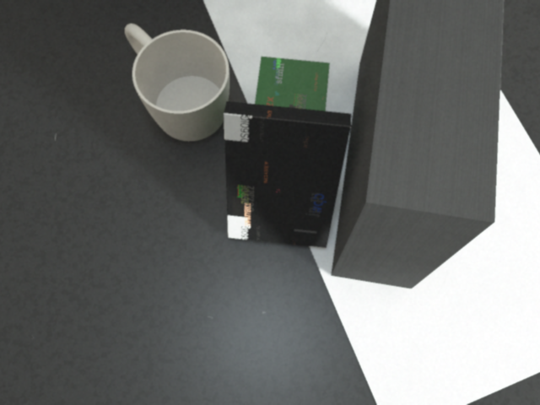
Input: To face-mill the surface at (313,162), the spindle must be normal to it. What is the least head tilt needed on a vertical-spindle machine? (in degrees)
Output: 70°.
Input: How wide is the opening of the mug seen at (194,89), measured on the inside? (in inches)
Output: 2.9 inches.
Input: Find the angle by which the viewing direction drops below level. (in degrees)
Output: 71°.
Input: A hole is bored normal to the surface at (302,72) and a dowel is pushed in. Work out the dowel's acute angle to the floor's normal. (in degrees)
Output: 0°.
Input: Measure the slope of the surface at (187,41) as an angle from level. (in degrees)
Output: 87°.
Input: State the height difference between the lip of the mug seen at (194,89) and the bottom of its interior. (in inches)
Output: 2.3 inches.
